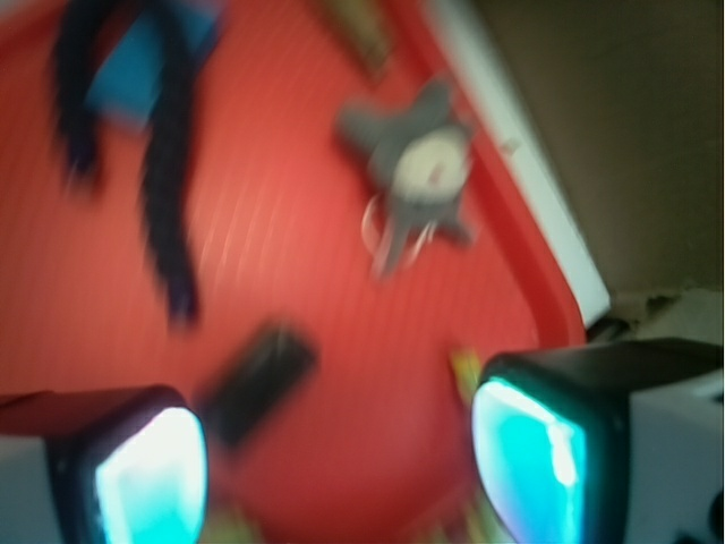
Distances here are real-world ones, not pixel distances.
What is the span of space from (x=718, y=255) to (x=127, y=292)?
27.4 cm

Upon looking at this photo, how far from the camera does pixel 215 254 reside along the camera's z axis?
169mm

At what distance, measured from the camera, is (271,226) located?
0.576 ft

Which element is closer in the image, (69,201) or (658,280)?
(69,201)

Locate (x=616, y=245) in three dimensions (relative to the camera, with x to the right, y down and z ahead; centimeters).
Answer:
(15.8, -1.8, 20.7)

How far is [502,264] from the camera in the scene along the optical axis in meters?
0.203

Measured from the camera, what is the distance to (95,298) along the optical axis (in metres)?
0.156

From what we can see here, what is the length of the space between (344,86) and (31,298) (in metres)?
0.175

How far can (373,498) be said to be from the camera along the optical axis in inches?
7.00

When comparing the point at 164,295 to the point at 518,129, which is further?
the point at 518,129

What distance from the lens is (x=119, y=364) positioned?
15.6 centimetres

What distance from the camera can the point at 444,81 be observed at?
179mm

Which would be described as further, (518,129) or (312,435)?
(518,129)

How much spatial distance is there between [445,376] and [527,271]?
0.233 feet

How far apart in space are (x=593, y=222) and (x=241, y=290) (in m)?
0.202

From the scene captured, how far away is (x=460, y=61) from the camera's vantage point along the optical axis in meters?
0.205

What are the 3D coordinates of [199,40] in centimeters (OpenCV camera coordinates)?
(-6.6, -10.8, 16.3)

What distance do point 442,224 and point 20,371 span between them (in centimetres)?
19.9

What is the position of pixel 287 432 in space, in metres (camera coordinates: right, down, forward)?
(-0.026, 0.071, 0.170)

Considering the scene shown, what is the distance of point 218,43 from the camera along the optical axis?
0.173 meters

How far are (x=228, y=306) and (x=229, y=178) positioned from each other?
0.059 metres
